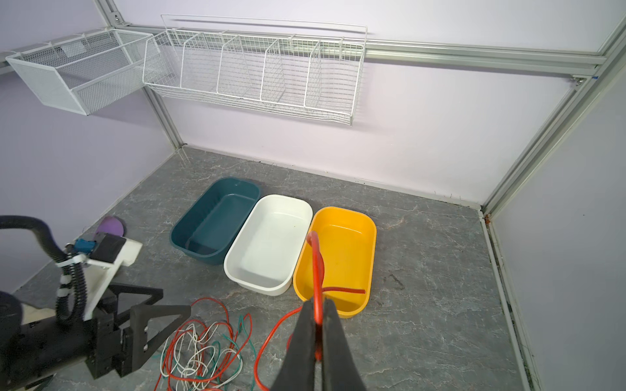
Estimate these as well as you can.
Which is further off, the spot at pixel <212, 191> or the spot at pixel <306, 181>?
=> Probably the spot at pixel <306, 181>.
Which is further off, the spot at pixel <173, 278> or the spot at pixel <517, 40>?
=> Probably the spot at pixel <173, 278>.
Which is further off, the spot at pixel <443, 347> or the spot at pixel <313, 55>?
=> Probably the spot at pixel <313, 55>.
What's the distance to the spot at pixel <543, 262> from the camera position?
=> Around 0.479 metres.
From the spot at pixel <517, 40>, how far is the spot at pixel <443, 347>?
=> About 0.597 metres apart.
